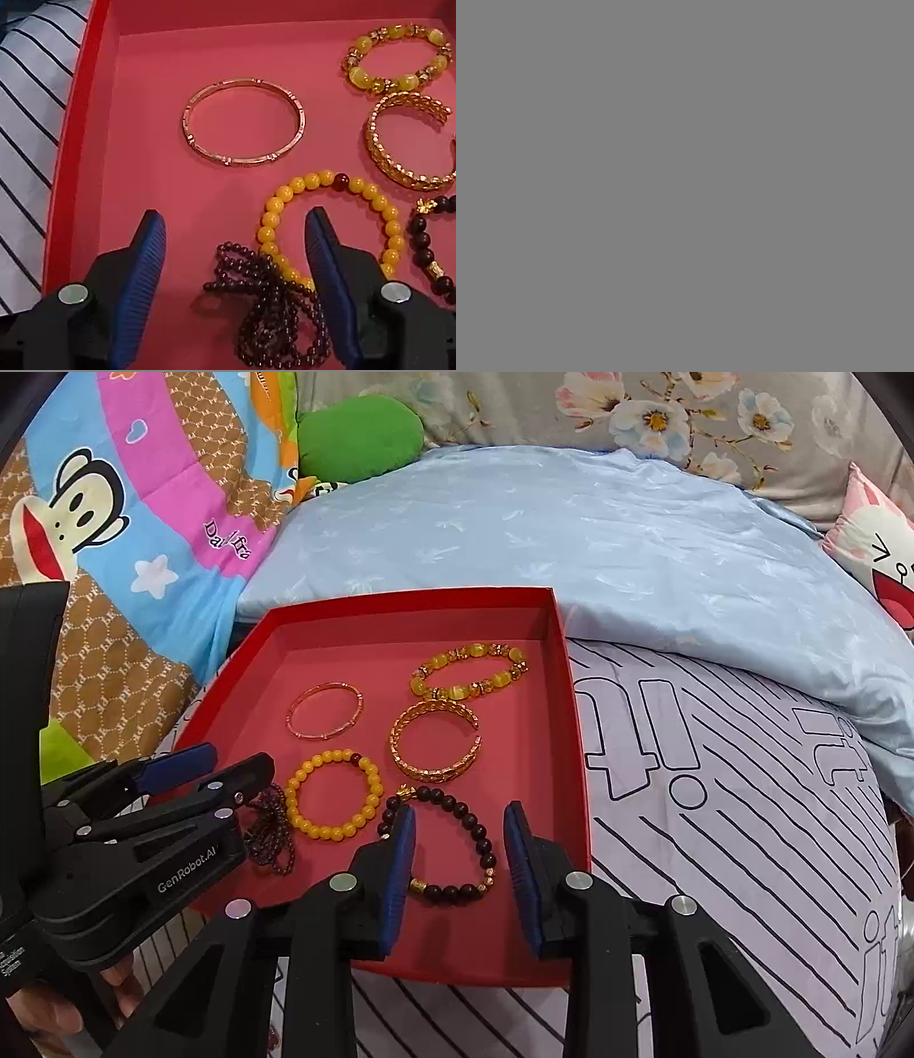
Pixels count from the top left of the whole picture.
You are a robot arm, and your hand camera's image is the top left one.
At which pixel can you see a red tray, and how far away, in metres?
(78,108), 0.155 metres

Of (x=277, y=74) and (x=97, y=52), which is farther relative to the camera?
(x=277, y=74)

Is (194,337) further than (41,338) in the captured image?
Yes

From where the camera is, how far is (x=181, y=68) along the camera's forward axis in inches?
8.55

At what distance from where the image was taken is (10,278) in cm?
15.9

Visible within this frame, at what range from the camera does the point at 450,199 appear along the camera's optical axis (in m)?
0.17

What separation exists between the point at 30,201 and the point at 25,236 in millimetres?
18

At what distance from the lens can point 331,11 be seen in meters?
0.23

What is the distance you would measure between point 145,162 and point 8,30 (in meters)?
0.18

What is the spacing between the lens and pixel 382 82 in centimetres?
20.3

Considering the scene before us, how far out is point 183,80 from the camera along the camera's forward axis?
0.21 m

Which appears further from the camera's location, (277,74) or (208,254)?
(277,74)

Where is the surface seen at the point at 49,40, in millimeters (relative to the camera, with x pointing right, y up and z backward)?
(-119, 91, -231)

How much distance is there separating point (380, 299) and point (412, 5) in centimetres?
22.6

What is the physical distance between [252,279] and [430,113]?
0.14 m

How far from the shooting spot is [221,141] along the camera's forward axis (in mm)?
194

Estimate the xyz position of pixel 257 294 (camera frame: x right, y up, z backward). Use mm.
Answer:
(12, -43, -153)

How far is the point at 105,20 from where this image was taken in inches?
7.75
